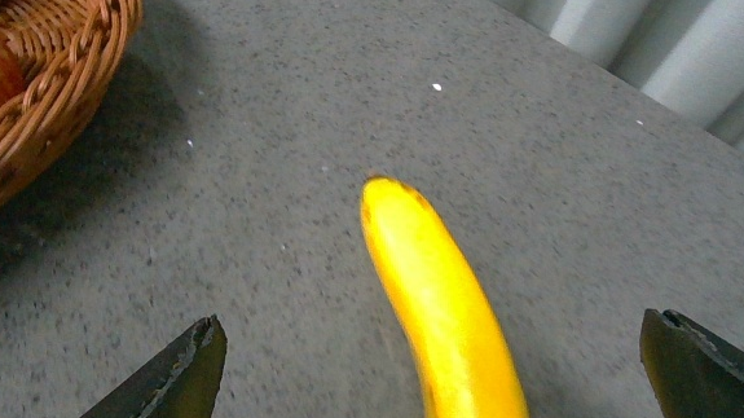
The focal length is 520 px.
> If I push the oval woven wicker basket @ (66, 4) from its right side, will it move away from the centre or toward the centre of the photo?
away from the centre
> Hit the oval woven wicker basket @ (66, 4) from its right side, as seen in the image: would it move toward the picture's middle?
no
